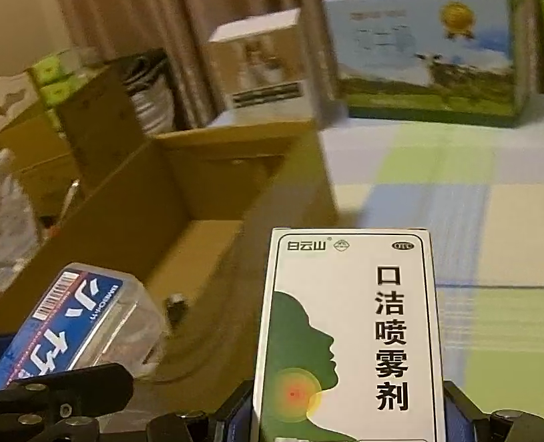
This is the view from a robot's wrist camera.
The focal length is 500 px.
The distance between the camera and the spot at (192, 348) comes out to 0.31 m.
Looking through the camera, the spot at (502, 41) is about 0.58 m away.
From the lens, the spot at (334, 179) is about 0.65 m away.
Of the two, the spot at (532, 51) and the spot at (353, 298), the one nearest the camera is the spot at (353, 298).
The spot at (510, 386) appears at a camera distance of 0.33 m.
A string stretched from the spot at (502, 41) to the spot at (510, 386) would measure 0.46 m.
